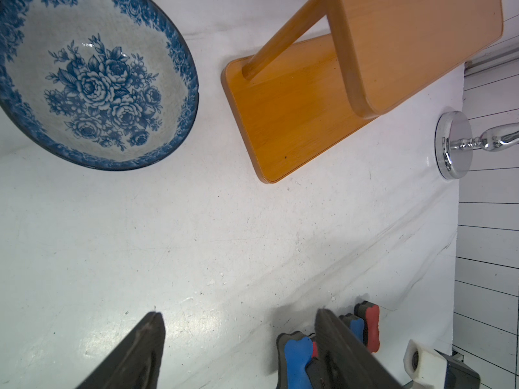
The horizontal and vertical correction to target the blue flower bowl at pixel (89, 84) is 11.5 cm left and 8.4 cm up.
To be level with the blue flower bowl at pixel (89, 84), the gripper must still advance 13.1 cm.
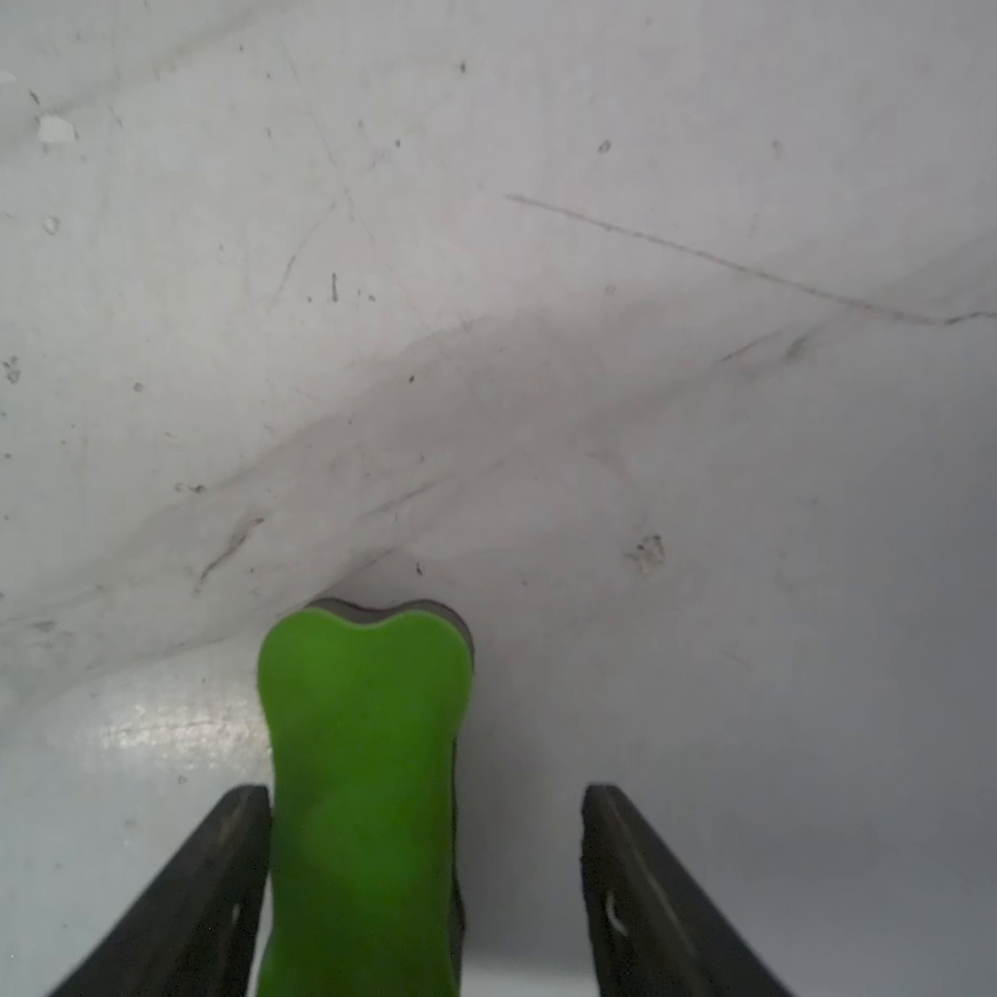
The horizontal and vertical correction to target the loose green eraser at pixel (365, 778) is 1.0 cm left and 1.2 cm up.
